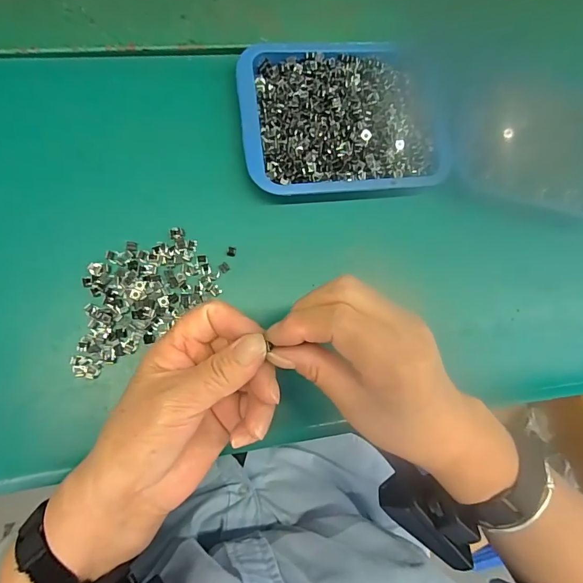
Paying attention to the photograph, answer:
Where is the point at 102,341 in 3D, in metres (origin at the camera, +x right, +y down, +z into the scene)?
(-0.130, 0.035, 0.284)

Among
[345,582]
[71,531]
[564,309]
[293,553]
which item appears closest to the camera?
[71,531]

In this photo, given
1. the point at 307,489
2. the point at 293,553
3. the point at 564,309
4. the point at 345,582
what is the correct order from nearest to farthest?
the point at 345,582
the point at 293,553
the point at 564,309
the point at 307,489

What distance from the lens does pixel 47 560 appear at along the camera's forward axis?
210 millimetres

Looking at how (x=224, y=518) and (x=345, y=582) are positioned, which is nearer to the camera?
(x=345, y=582)

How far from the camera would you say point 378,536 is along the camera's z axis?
0.988 ft

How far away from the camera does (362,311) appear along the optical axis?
7.82 inches

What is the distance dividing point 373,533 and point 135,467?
0.198 m

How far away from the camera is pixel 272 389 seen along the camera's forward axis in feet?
0.724

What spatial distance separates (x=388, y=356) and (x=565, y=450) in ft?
3.497

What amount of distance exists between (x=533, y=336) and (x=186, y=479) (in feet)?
0.926

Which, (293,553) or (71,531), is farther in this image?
(293,553)

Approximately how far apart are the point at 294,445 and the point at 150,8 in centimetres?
41.2

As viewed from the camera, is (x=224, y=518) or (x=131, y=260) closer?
(x=131, y=260)

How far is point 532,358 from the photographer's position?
12.95 inches

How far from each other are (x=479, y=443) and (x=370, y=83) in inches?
10.31

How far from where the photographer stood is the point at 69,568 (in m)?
0.208

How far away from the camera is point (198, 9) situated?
0.330 m

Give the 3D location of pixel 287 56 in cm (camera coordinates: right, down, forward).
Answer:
(-0.3, -17.7, 32.0)

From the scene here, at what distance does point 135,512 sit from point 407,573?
0.557ft

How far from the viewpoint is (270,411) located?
0.749 ft

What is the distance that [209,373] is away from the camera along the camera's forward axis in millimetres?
213

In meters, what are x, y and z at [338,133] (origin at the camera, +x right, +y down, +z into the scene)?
(0.033, -0.113, 0.303)
